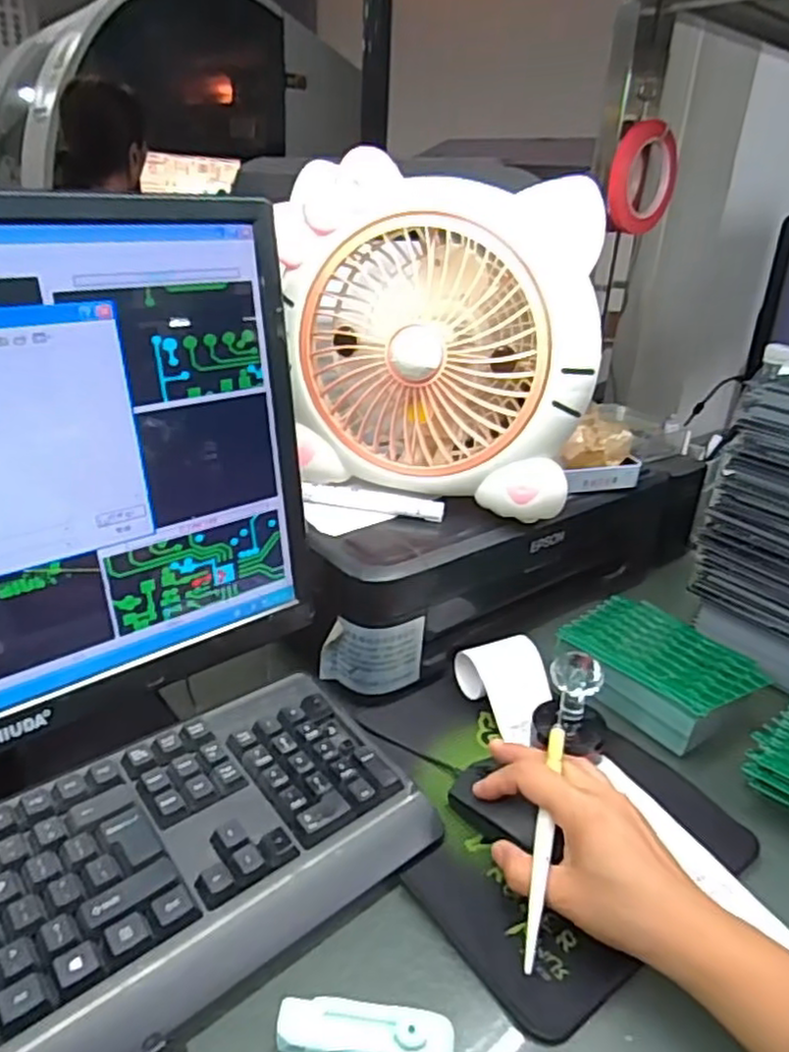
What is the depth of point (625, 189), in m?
0.791
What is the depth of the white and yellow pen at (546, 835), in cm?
39.9
